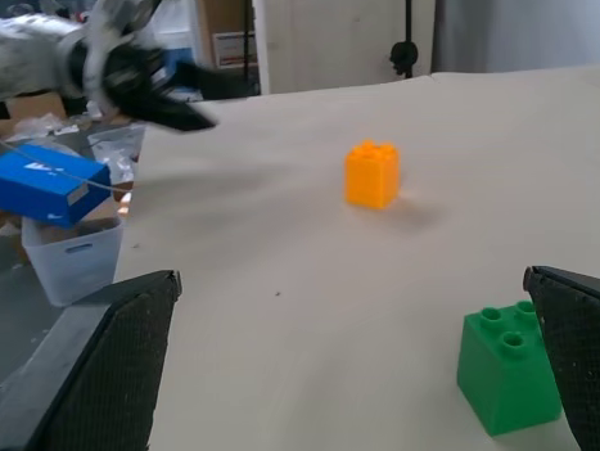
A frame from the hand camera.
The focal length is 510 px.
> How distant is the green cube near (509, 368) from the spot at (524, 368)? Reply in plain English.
The distance of the spot at (524, 368) from the green cube near (509, 368) is about 0.2 in.
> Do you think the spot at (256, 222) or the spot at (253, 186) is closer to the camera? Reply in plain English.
Of the spot at (256, 222) and the spot at (253, 186), the one in front from the camera's view is the spot at (256, 222).
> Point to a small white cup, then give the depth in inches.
I don't see any small white cup in this image.
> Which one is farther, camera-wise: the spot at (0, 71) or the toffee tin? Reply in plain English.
I don't see the toffee tin anywhere in the frame.
